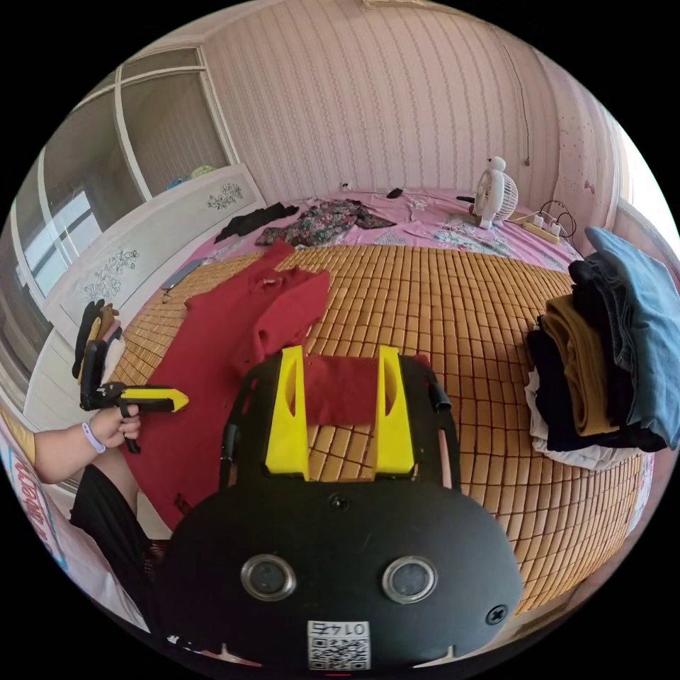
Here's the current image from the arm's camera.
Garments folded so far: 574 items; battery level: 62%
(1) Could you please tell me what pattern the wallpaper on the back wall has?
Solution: Vertical stripes
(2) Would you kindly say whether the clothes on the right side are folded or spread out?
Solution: The clothes on the right are folded and stacked in a pile.
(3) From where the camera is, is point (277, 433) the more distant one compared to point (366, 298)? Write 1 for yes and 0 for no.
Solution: 0
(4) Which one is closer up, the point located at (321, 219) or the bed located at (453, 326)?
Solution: The bed
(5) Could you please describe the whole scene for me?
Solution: A bed covered with a mat of small brown tiles has a red garment spread across it, with a stack of clothes on the right and a white fan near the back wall. A person on the left holds a black and yellow gripper, and another black and yellow gripper is in the foreground. The room has pink walls and a window or glass panels on the left.
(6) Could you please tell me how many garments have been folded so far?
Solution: So far, 574 items have been folded.
